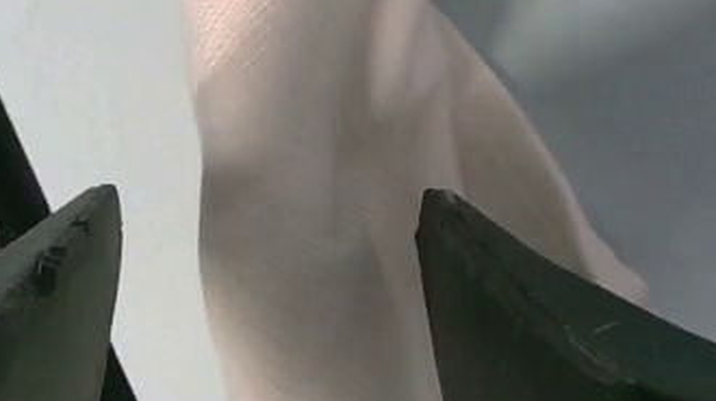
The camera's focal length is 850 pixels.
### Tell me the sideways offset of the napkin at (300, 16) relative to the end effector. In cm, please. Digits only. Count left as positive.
-0.5

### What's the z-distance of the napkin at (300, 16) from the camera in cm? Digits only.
12.7

